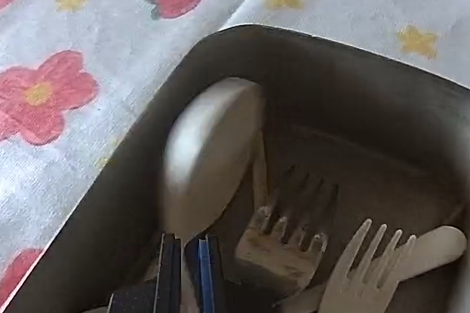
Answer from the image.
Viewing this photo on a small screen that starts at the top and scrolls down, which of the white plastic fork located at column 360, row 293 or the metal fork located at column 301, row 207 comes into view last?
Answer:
The white plastic fork
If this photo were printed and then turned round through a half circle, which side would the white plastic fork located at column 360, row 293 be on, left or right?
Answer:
Left
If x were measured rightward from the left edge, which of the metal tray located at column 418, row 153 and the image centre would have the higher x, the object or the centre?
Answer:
The object
